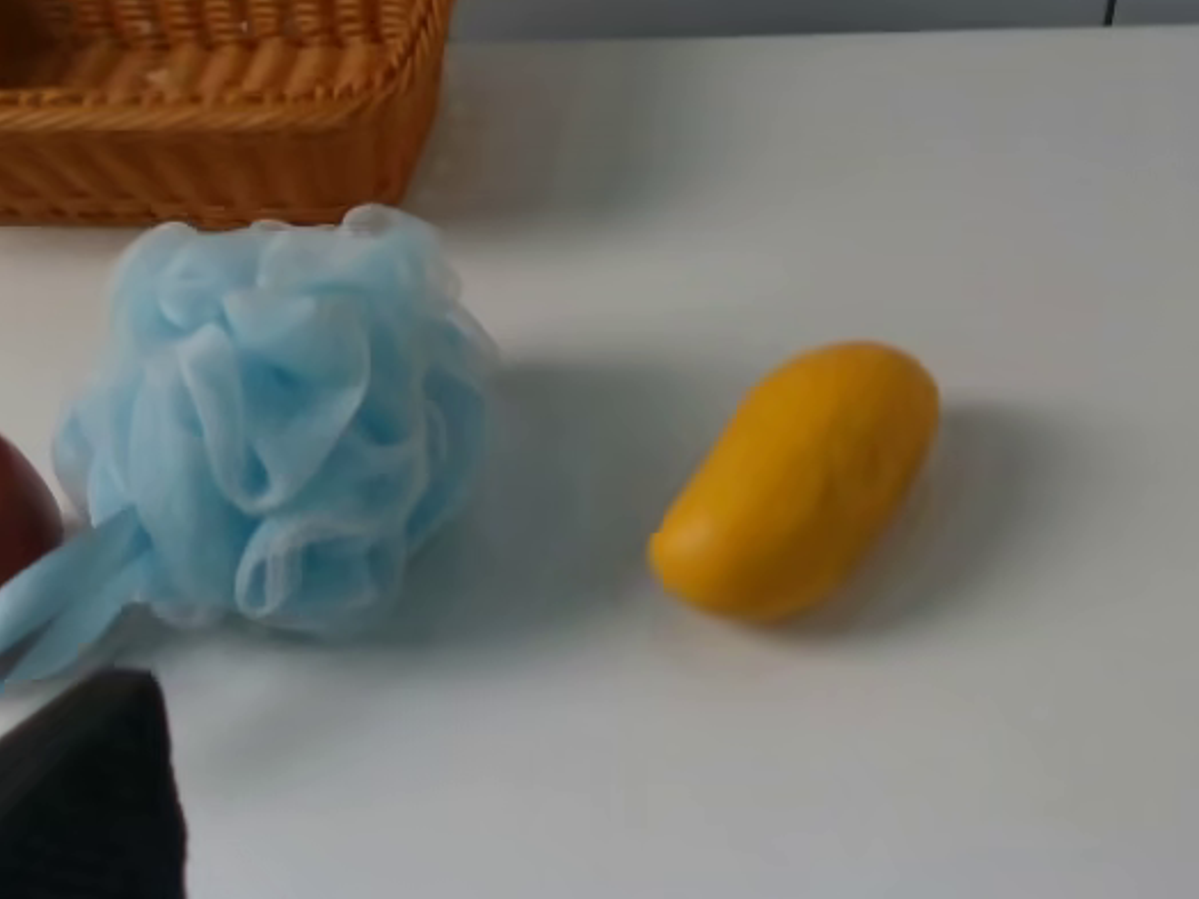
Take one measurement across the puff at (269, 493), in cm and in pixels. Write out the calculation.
True size ≈ 12.0 cm
Opposite edges: (64, 411), (417, 553)
Size in the image = √((417 − 64)² + (553 − 411)²) = 380 px
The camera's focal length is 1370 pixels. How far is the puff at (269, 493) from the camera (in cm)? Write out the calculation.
Distance from the camera = focal length × true size ÷ size in the image = 1370 × 12.0 ÷ 380 = 43.3 cm
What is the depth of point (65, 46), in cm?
70.8
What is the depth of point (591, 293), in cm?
56.3
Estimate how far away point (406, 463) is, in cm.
42.5
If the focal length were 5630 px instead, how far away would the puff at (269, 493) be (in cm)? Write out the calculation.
Distance from the camera = focal length × true size ÷ size in the image = 5630 × 12.0 ÷ 380 = 177.8 cm
